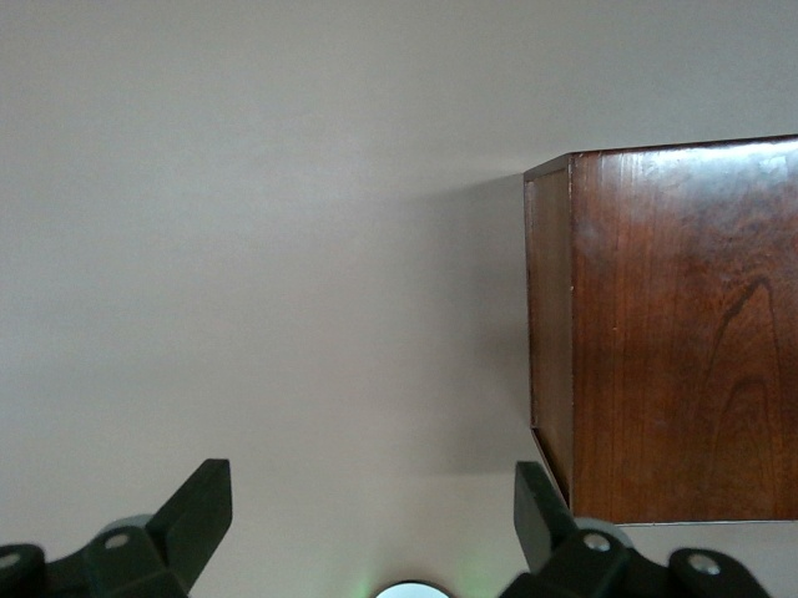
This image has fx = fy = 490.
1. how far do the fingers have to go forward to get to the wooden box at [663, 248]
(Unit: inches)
9.7 inches.
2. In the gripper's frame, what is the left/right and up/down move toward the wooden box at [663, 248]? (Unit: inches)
Right 9.0 inches and up 3.5 inches.
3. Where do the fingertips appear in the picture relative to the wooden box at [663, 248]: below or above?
Below.
